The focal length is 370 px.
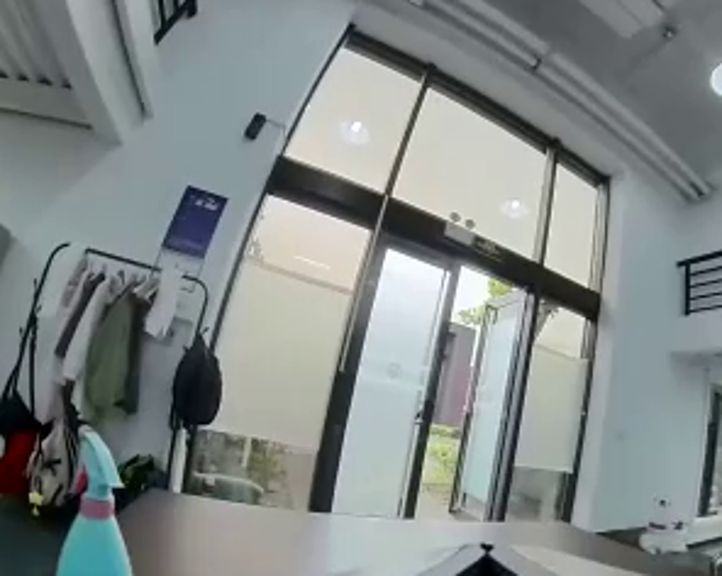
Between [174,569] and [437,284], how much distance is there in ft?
9.632

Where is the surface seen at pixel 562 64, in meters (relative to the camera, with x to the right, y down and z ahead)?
(1.854, -2.420, 3.244)

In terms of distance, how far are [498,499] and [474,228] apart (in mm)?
2461

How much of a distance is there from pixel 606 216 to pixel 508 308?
1.890 meters

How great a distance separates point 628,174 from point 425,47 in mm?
2800

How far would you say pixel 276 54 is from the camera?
2.949 metres

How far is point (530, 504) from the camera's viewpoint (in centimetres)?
281.9

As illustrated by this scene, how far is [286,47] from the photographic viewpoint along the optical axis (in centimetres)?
298.9

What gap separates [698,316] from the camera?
316.5cm

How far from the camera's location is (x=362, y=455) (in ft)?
8.734

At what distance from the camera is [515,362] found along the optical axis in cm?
311.0

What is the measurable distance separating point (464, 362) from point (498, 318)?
60.8cm

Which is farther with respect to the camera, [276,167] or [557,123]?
[557,123]

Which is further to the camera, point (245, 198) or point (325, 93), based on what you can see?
point (325, 93)

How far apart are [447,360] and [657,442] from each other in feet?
9.006

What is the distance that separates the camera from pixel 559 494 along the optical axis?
9.476 ft

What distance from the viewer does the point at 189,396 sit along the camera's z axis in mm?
1963

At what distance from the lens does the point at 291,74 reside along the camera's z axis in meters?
2.949

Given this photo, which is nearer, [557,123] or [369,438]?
[369,438]

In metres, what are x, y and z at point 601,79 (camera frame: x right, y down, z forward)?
(2.710, -2.778, 3.756)

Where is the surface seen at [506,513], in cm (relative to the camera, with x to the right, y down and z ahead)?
(121.0, 203.8, 272.3)
